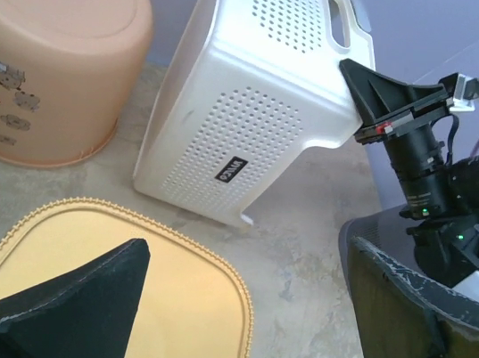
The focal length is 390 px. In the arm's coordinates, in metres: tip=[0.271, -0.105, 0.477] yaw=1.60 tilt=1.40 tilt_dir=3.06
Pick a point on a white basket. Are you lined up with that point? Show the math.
White basket: pixel (253, 101)
Going straight down, the gripper lands at: (52, 353)
Gap right in the image ~ 0.094 m
Gap up in the image ~ 0.232 m
Image right, in the arm's axes = (cos(yaw), sin(yaw)) = (cos(1.60), sin(1.60)) = (-0.029, 1.000)
Image up, in the arm's axes = (-sin(yaw), cos(yaw)) = (-1.000, -0.029)
Move = gap right * image right + gap up * image up = 0.094 * (-0.029, 1.000) + 0.232 * (-1.000, -0.029) = (-0.235, 0.087) m
Target = tip + move = (0.271, -0.105) + (-0.235, 0.087) = (0.036, -0.018) m
Length of the move = sqrt((-0.235)**2 + 0.087**2) = 0.251 m
Lined up (within 0.02 m)? 0.251 >= 0.02, so no
